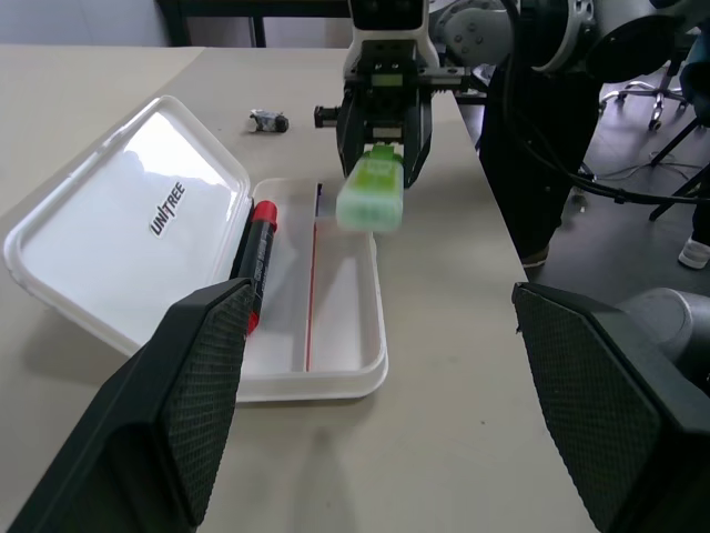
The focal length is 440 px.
Q1. Is the spot at (428, 108) farther from the camera than the spot at (102, 333), or is it the other way around?
A1. The spot at (428, 108).

Q2. I want to know how far the spot at (503, 273) is from the camera. Give it in cm.
A2. 27.7 cm.

Q3. Find the real distance, not the image one, between the spot at (354, 313) and the spot at (503, 273). Give it in cm.
A3. 10.1 cm.

Q4. I'd like the distance from the camera to the spot at (320, 409). Give it in cm.
A4. 20.1 cm.

Q5. Please compute the straight-line distance between the spot at (320, 409) and the spot at (102, 333). Give it in cm.
A5. 9.6 cm.

Q6. hey which is further back, the spot at (354, 313) or the spot at (166, 488)
A6. The spot at (354, 313).

Q7. What is the depth value of the spot at (199, 249)? Give it in cm.
A7. 24.9 cm.

